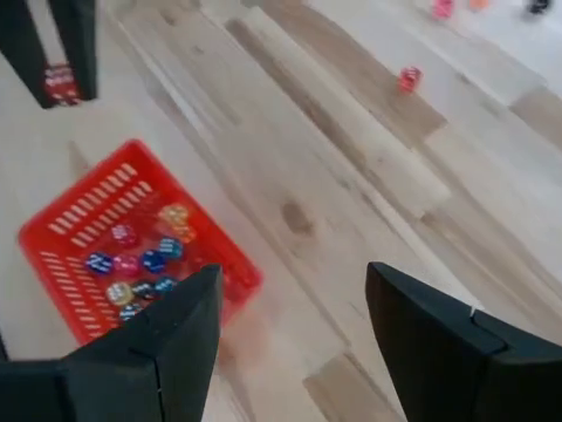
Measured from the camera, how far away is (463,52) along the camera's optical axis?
351 millimetres

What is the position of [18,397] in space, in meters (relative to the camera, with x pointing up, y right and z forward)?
(-0.018, -0.025, 0.035)

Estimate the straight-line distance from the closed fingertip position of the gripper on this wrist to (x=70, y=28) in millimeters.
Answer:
136

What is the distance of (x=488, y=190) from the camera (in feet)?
0.985

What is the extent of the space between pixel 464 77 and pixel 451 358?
0.335m

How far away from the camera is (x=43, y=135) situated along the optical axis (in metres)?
0.370

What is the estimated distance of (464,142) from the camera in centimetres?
31.8

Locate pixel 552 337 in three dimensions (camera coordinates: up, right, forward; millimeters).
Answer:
(-83, 179, 258)

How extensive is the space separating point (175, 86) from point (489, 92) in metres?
0.289

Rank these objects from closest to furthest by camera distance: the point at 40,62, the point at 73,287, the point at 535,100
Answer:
the point at 40,62, the point at 73,287, the point at 535,100

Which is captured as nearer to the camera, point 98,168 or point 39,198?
point 98,168

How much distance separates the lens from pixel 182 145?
347 millimetres

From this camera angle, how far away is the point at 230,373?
271mm

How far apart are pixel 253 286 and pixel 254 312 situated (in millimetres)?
59

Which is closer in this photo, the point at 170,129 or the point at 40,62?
the point at 40,62

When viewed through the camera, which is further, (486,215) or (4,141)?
(4,141)

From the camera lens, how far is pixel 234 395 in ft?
0.870

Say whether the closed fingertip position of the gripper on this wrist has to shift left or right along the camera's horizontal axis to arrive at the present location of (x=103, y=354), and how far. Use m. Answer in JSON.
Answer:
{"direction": "left", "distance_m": 0.033}

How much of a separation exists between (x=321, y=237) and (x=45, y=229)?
210mm

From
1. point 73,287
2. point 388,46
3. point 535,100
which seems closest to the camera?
point 73,287

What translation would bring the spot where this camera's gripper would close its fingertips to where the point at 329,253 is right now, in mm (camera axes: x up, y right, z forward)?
(-14, 31, 186)

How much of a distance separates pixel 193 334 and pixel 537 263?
0.929 feet

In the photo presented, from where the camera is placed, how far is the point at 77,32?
15.2cm

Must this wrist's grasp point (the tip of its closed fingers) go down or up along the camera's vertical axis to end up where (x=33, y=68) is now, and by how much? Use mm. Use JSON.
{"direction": "up", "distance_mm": 78}

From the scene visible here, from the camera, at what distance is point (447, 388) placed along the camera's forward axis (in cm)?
6.9

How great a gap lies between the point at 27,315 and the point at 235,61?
0.297 m

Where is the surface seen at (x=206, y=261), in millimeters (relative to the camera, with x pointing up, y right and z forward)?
(-40, -59, 300)
